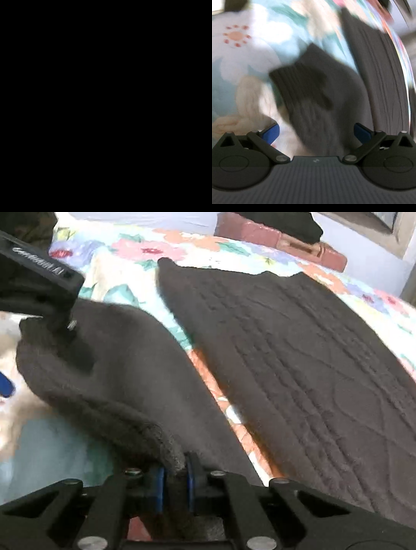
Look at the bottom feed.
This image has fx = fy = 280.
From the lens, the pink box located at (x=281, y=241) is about thirty-three inches away.
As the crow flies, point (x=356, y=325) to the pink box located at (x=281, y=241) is twenty inches.
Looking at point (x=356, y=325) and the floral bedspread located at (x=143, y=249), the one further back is the floral bedspread located at (x=143, y=249).
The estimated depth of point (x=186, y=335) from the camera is fourteen inches.
